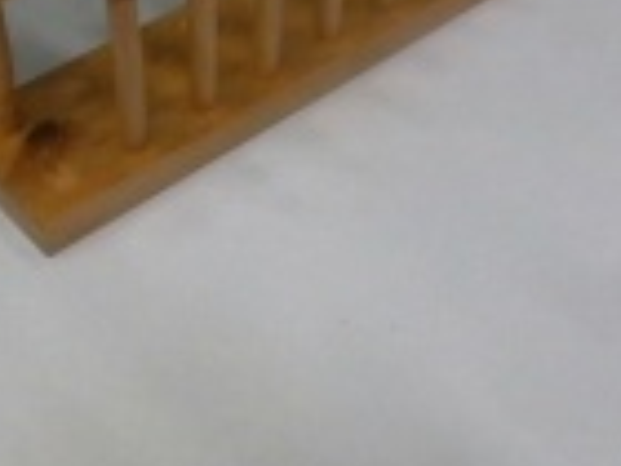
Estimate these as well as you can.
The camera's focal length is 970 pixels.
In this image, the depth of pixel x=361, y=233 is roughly 32 cm.
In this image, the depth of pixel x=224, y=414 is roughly 27 cm.
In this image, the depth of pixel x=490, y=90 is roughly 37 cm.
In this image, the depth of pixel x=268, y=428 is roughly 27 cm.
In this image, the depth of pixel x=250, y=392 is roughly 27 cm.
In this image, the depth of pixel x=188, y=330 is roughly 29 cm.
